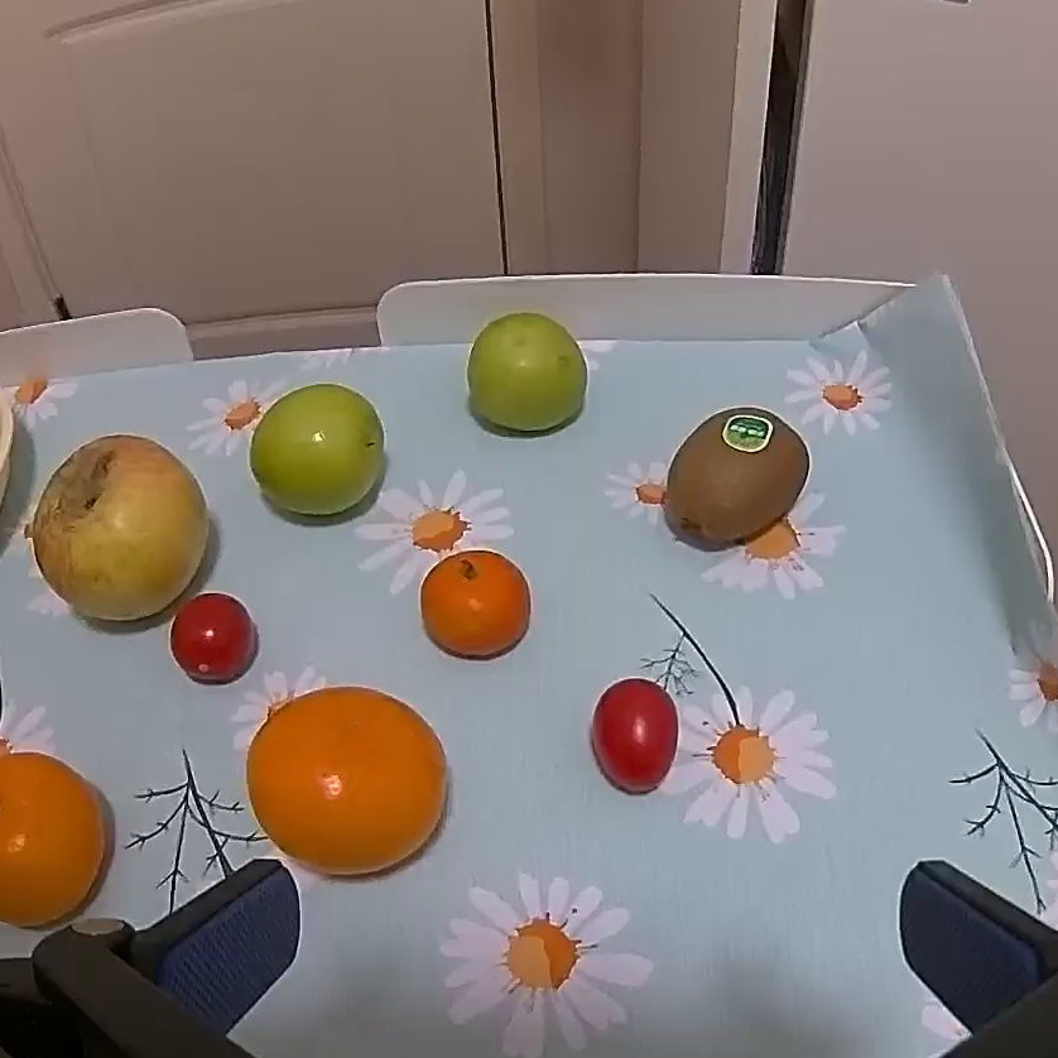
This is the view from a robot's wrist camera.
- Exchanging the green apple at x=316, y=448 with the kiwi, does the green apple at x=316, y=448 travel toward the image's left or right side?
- right
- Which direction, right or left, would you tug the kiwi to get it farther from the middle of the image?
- right
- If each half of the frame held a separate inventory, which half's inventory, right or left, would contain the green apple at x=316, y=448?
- left
